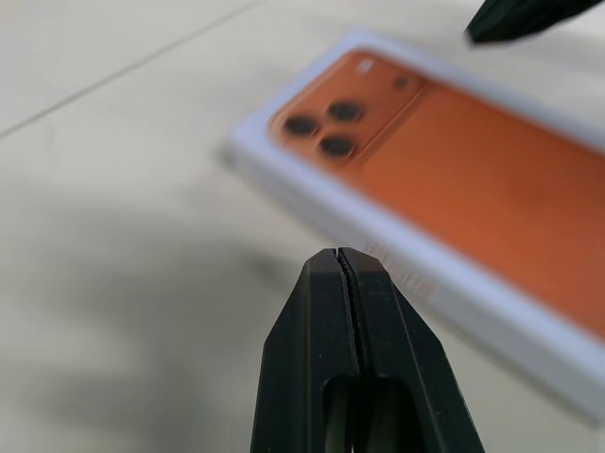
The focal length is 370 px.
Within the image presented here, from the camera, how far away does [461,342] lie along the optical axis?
12.7 centimetres

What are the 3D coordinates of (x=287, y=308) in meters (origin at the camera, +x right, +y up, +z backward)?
(-0.003, -0.015, -0.070)

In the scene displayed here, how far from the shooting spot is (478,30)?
16.5 cm

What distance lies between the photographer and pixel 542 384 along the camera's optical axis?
0.125 m

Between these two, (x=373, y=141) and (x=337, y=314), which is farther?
(x=373, y=141)

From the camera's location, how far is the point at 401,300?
2.76 inches

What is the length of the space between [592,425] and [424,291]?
68mm

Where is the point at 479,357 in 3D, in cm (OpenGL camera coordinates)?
(6.0, -4.4, -12.6)

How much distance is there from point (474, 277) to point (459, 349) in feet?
0.082

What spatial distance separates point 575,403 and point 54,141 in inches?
9.86

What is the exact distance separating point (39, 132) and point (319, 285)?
195 mm

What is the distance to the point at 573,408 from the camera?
0.123 metres

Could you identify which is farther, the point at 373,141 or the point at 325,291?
the point at 373,141

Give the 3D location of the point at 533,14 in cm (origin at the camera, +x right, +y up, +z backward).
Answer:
(10.1, 9.3, -16.1)

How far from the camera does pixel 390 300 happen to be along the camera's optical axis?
0.223 feet

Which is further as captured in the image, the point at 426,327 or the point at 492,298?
the point at 492,298

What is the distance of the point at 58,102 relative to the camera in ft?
0.682

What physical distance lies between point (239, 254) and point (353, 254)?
0.250ft

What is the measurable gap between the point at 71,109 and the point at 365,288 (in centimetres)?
21.0

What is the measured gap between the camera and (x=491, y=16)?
0.542 ft

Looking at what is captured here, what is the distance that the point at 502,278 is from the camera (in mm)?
127
